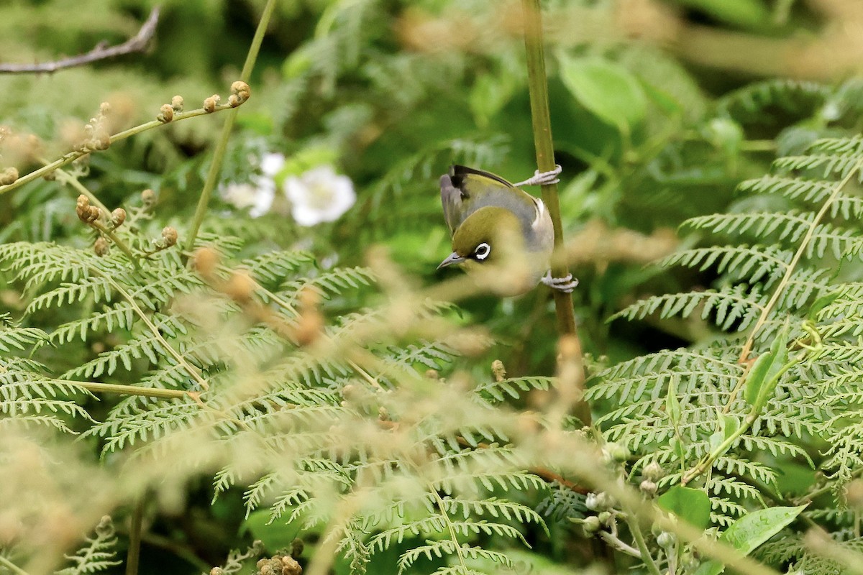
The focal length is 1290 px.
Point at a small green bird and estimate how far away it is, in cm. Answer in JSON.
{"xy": [498, 219], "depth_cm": 63.0}
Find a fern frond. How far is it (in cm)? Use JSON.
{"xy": [706, 302], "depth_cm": 53.9}
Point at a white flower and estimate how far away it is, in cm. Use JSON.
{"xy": [319, 195], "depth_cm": 77.9}
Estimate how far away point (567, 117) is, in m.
0.873
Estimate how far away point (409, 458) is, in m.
0.478
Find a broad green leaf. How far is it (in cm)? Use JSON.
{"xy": [605, 90], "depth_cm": 80.4}
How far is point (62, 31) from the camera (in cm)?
95.9
